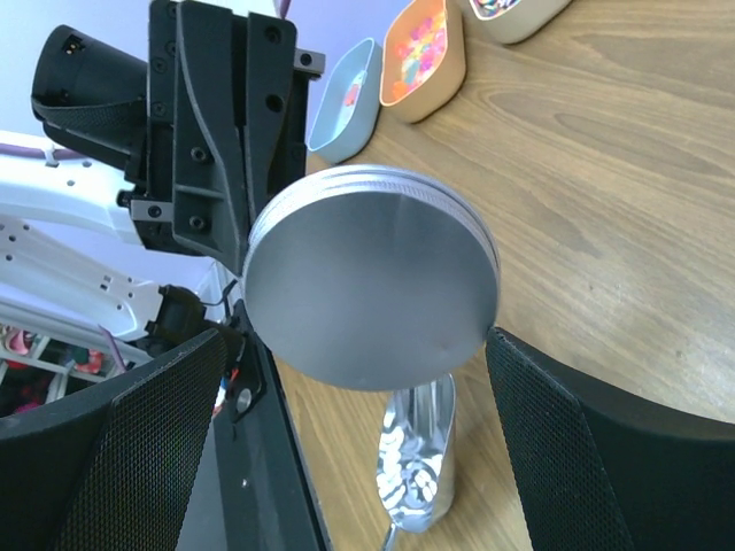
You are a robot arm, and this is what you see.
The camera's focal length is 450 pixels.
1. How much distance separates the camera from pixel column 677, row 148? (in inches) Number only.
11.8
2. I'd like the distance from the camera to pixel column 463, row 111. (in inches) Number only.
19.3
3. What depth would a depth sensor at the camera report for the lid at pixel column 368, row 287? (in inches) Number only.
5.4
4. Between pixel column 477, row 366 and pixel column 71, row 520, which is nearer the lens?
pixel column 71, row 520
